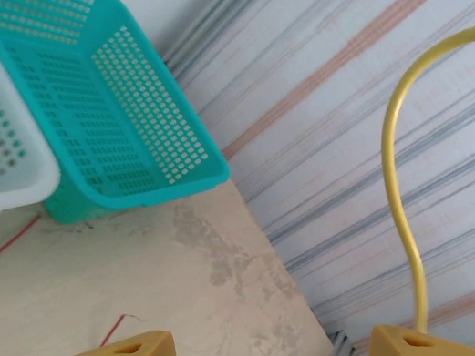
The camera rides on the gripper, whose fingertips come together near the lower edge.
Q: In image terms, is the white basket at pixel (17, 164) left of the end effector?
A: yes
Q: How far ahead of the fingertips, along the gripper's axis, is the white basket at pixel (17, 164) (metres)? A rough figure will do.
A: Estimated 0.22 metres.
